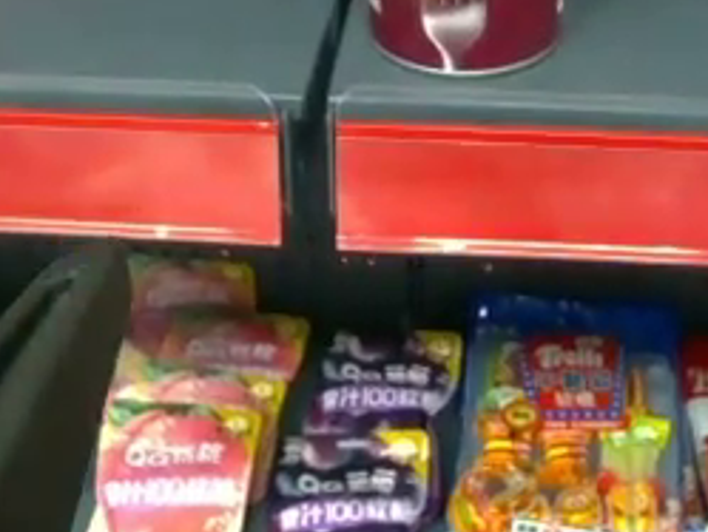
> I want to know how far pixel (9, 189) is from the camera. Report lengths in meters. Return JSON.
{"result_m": 0.316}
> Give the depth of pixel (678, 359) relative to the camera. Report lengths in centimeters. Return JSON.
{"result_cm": 70.2}
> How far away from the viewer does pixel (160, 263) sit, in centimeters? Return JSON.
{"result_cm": 77.7}
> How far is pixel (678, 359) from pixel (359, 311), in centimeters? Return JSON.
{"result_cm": 25.4}
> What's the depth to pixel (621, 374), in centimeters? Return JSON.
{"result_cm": 66.2}
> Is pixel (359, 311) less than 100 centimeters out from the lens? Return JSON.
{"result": true}
